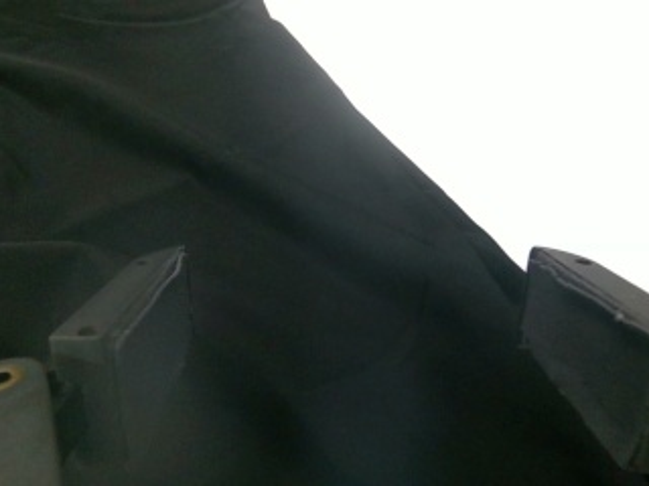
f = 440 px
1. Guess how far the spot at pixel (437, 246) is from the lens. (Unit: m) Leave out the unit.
0.146
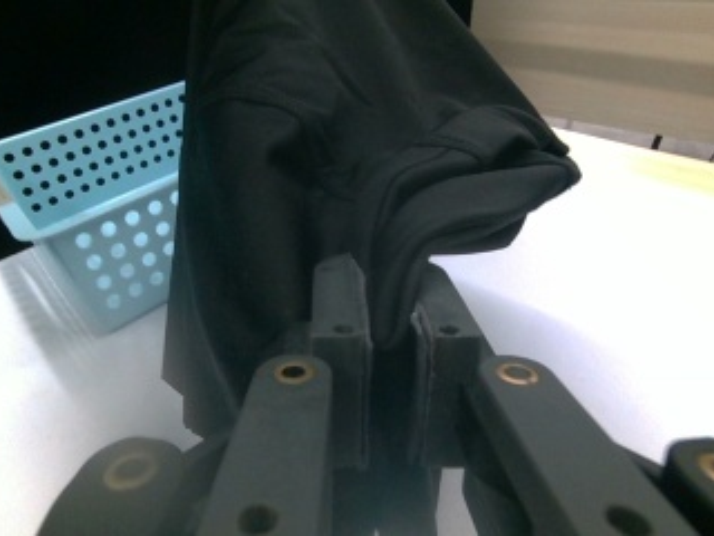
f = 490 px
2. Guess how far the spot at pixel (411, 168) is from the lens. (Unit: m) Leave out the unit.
0.119
